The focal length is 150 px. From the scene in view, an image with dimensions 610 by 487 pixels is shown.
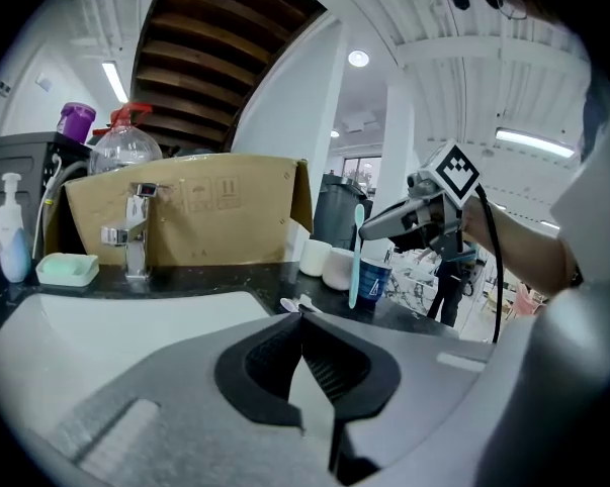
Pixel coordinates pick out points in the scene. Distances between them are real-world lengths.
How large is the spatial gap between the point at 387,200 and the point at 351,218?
400 millimetres

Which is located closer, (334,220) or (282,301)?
(282,301)

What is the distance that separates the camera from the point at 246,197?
0.323 metres

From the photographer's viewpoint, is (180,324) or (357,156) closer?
(180,324)

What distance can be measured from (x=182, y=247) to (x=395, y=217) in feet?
1.332

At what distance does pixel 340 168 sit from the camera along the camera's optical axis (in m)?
4.142

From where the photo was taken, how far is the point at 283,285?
0.337m

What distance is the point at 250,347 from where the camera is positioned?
0.062 meters

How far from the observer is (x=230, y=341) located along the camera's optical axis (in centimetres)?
6.5

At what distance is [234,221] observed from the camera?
33.2 centimetres

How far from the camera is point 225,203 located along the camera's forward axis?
301 millimetres

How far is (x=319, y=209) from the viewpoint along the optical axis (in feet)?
3.341

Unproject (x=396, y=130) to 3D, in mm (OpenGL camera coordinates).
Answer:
(865, 1052, -1117)

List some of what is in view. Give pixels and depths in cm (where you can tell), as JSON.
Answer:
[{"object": "blue cup", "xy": [376, 279], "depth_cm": 30.4}, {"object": "faucet", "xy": [137, 231]}]

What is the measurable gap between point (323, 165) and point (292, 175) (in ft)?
1.608

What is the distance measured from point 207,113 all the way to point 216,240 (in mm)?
1875

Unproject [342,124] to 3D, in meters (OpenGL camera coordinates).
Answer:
(1.029, 3.184, -3.418)

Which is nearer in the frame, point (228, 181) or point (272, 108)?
point (228, 181)
